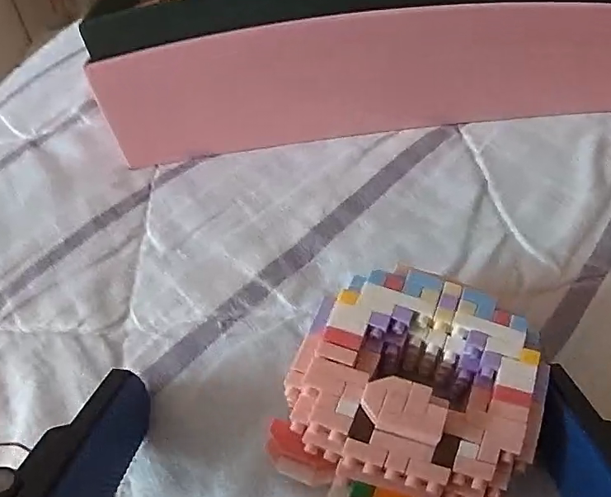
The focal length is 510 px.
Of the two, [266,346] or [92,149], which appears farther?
[92,149]

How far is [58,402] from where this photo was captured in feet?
0.384

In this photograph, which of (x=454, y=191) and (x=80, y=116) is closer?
(x=454, y=191)

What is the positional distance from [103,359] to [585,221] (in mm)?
140

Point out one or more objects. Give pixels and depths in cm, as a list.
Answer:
- box [426,79]: 15.3 cm

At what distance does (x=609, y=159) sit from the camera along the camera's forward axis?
0.147m

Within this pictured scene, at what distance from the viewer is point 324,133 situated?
168 millimetres

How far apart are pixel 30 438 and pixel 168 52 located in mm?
116

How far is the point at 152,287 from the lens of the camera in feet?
0.450

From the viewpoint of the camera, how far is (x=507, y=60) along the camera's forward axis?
0.484 feet

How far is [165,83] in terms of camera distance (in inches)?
5.90

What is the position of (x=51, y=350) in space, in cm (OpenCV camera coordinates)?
(-7.1, 2.9, 12.7)

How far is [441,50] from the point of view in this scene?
145mm

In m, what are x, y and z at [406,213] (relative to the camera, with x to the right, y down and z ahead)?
(0.029, -0.010, 0.143)

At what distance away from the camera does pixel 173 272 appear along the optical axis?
140 mm

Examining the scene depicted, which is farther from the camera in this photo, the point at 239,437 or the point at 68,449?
the point at 239,437

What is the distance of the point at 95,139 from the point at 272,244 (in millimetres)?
96

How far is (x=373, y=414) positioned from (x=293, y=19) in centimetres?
11.0
